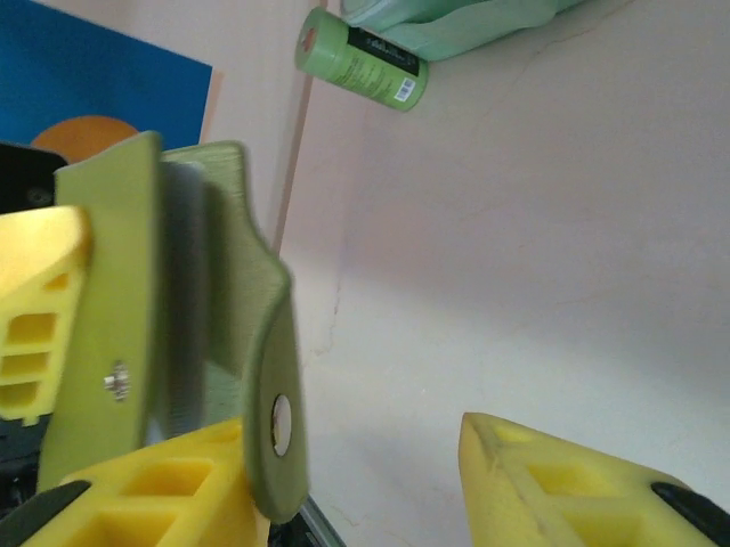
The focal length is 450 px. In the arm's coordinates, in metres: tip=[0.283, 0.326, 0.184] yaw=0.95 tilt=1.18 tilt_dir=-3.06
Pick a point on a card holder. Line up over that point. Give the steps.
Card holder: at (171, 308)
Going straight down, the gripper lands at: (721, 428)
Error right in the picture: about -0.019 m
Error up in the picture: about 0.026 m
Picture right, in the arm's axes = (cos(yaw), sin(yaw)) = (cos(0.95), sin(0.95)) = (0.582, 0.813)
Picture up, in the arm's axes = (-sin(yaw), cos(yaw)) = (-0.813, 0.582)
Move = error right * picture right + error up * picture up = -0.019 * (0.582, 0.813) + 0.026 * (-0.813, 0.582) = (-0.032, 0.000) m
New position = tip + move = (0.283, 0.326) + (-0.032, 0.000) = (0.251, 0.326) m
Distance to move = sqrt((-0.032)^2 + 0.000^2) = 0.032 m
Already lined up (within 0.02 m)? 0.032 >= 0.02, so no
